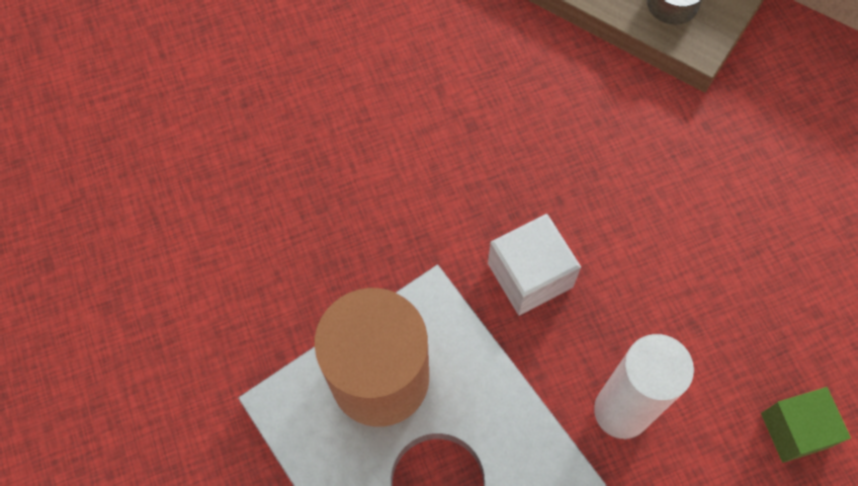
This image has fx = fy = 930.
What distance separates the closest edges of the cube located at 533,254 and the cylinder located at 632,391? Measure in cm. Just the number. 5
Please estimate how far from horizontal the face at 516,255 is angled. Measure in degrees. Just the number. 0
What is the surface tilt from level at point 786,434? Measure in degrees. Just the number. 89
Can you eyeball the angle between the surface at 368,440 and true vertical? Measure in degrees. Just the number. 90
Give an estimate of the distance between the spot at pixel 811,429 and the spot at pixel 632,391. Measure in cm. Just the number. 10
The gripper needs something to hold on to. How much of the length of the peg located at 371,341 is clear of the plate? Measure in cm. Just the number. 6
